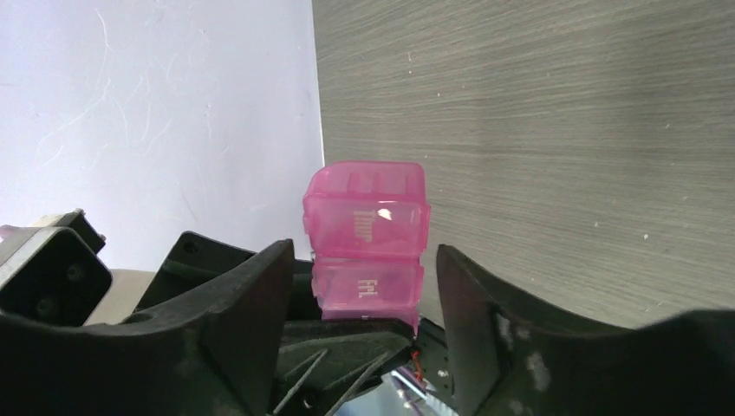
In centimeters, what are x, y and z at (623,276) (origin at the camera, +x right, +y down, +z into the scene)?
(19.6, 5.2, 28.6)

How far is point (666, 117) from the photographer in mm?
247

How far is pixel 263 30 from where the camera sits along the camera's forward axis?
0.65 m

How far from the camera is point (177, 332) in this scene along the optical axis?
64mm

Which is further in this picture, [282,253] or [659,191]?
[659,191]

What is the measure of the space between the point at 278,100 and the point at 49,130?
0.34m

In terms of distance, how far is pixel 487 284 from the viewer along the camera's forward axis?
0.10 meters

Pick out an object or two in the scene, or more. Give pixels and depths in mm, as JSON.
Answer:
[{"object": "pill box", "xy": [366, 235], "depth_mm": 126}]

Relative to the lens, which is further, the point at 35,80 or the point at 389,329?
the point at 35,80

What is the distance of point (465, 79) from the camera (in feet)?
1.25

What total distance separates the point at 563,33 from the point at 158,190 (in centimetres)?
59.4

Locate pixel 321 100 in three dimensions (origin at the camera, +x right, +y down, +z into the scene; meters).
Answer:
(-0.084, -0.186, 0.644)

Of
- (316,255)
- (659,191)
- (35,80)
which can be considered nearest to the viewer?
(316,255)

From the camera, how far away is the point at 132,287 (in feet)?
0.61

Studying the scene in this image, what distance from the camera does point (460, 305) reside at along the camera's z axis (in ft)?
0.36

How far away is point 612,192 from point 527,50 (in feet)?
0.45

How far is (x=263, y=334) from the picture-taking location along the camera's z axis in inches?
4.47

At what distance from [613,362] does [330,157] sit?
623 millimetres
